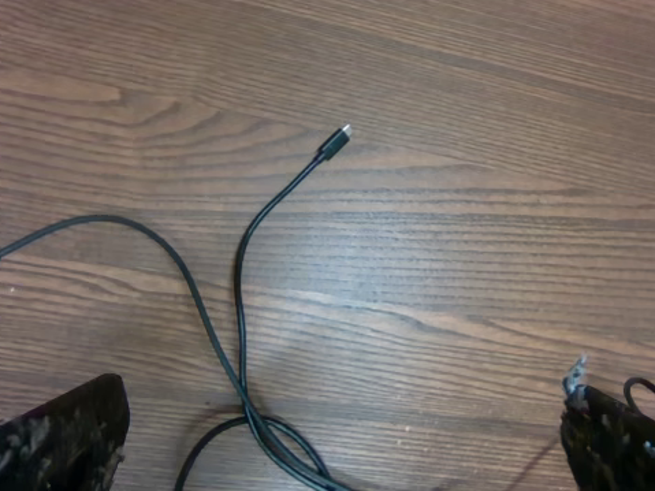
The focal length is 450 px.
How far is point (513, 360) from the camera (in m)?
0.337
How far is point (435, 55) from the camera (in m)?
0.364
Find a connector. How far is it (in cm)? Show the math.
Pixel: (334, 142)
Edge pixels: (321, 155), (350, 126)
Apparent size = √((350 − 321)² + (155 − 126)²) = 41 px
Real size ≈ 3.2 cm
Depth = focal length × real size / apparent size = 450 × 3.2 / 41 = 35.1 cm
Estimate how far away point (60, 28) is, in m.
0.306
